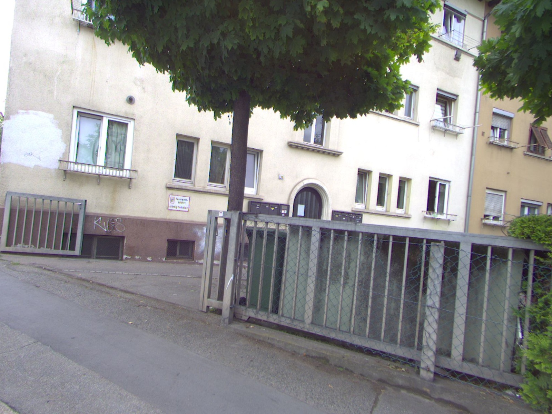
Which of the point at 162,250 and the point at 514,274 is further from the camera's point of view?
the point at 162,250

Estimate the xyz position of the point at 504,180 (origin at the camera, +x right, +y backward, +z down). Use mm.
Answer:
(8786, -13700, -956)

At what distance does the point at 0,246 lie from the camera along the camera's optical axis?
613 cm

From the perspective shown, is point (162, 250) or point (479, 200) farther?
point (479, 200)

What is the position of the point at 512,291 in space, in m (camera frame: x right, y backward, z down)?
(1.88, -2.81, 0.65)

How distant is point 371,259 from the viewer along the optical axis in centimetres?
336

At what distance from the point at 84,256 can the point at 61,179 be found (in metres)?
1.63

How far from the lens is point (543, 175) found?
48.2 ft

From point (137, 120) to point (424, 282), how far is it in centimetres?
670

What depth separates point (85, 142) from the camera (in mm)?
7147

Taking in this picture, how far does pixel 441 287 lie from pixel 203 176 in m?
6.31

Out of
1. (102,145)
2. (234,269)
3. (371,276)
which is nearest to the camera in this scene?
(371,276)

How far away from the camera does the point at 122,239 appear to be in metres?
7.35

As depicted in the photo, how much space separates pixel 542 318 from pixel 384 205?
867 centimetres

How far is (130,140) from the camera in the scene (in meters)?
7.41

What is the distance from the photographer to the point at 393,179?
11.1 meters

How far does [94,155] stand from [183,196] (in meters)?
2.06

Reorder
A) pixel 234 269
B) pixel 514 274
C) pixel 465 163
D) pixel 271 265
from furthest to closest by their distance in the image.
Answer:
pixel 465 163, pixel 234 269, pixel 271 265, pixel 514 274

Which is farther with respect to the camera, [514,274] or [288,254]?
[288,254]

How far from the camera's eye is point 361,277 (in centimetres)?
333

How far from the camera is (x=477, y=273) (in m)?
2.96

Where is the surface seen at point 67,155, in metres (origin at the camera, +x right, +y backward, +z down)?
(-4.30, -6.81, -1.02)

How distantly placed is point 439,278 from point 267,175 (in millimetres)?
6494
